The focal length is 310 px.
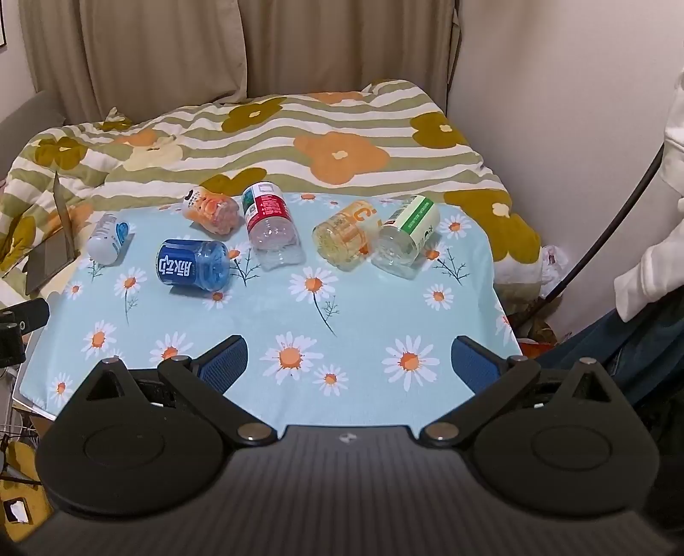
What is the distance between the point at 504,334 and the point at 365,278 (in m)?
0.190

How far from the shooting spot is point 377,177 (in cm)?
86.7

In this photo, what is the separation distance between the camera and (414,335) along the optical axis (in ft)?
1.190

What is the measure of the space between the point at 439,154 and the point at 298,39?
89.1 centimetres

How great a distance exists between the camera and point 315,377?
328mm

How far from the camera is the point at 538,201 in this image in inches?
33.35

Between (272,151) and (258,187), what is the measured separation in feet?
1.644

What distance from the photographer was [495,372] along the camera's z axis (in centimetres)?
9.2

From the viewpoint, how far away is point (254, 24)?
1.066m

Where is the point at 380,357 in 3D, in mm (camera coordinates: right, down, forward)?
(38, 106, 346)

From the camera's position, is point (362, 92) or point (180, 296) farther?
point (362, 92)

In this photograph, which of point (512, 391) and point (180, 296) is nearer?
point (512, 391)

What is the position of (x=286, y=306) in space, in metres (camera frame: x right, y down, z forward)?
(-0.074, 0.054, 0.386)

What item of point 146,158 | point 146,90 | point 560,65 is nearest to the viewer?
point 560,65

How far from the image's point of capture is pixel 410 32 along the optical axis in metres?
1.206

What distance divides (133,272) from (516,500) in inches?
20.57

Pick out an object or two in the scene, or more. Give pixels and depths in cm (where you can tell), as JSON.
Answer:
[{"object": "white-grey cup", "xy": [107, 240], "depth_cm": 39.6}, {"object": "daisy-print tablecloth", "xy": [351, 308], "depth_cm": 38.7}, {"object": "yellow cup", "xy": [346, 235], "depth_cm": 40.3}, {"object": "black cable", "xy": [602, 237]}, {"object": "green-label clear cup", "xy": [406, 235]}, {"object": "open laptop", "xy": [56, 248]}]

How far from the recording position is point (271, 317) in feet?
1.230
